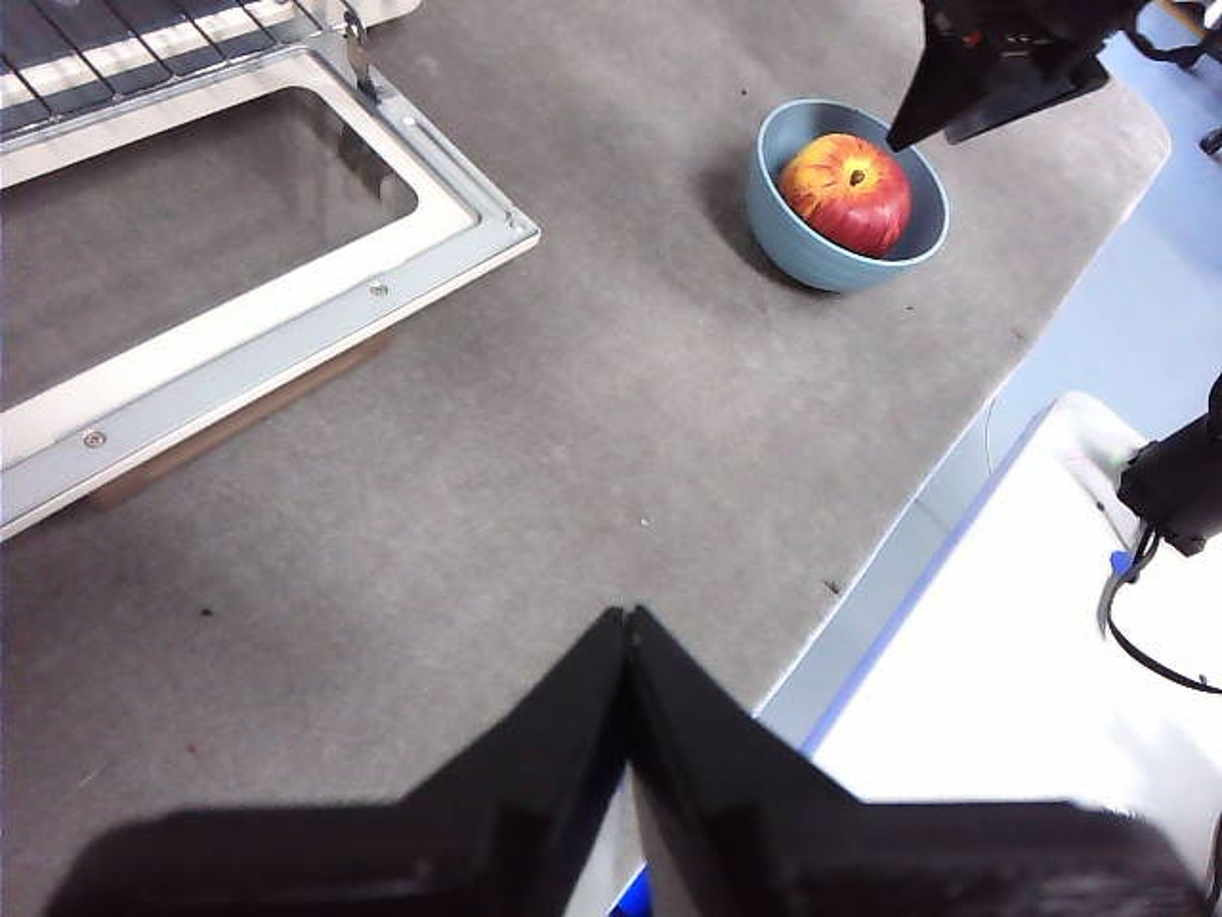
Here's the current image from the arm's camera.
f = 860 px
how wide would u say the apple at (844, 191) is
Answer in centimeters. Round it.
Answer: 7
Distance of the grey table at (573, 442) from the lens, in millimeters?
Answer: 412
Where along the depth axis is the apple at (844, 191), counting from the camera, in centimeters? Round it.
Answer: 47
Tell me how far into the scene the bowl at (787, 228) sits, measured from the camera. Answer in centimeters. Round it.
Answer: 46
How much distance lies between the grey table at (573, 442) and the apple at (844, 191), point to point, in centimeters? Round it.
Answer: 20
